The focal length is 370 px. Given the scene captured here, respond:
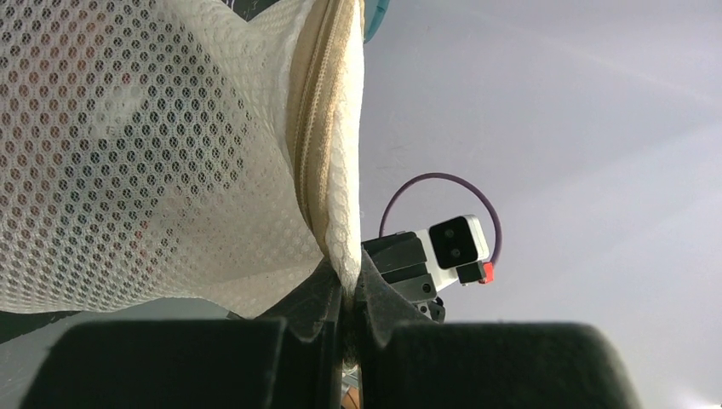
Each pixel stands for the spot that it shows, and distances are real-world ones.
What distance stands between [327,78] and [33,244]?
0.172m

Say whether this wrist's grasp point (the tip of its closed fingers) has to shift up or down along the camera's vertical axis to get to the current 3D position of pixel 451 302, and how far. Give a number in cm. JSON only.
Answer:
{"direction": "down", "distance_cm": 18.4}

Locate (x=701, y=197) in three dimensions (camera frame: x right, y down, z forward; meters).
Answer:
(0.620, -0.019, 0.650)

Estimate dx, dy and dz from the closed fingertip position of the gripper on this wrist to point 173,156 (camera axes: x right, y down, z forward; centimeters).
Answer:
(-8.7, -4.3, 3.0)

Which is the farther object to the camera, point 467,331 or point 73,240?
point 73,240

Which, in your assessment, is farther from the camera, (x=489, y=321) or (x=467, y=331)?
(x=489, y=321)

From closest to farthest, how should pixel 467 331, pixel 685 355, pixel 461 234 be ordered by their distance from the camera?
1. pixel 467 331
2. pixel 461 234
3. pixel 685 355

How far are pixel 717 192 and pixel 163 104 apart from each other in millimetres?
871

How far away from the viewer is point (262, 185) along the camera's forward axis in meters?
0.181

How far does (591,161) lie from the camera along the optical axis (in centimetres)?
68.9

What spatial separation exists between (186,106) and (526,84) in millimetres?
694

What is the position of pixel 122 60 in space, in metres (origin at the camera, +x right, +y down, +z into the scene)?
(-0.111, -0.071, 0.174)

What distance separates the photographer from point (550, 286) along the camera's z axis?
2.389 ft

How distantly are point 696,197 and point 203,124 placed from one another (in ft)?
2.738

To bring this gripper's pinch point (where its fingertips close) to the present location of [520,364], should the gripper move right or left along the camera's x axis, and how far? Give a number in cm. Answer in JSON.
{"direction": "right", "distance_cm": 1.6}

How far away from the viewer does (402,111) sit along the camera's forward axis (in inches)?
30.04

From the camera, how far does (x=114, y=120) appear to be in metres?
0.174

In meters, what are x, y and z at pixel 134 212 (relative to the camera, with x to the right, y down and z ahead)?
(-0.109, 0.002, 0.181)

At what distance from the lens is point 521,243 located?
2.404 feet

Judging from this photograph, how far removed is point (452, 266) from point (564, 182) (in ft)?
1.647

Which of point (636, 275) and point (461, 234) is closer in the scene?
point (461, 234)

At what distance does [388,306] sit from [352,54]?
0.074 metres

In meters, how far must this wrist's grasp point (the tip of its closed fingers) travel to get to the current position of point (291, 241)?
0.042

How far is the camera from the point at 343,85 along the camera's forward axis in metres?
0.108

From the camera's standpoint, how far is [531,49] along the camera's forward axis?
696 mm

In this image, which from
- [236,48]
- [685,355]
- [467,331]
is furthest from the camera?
[685,355]

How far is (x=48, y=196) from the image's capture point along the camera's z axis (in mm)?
173
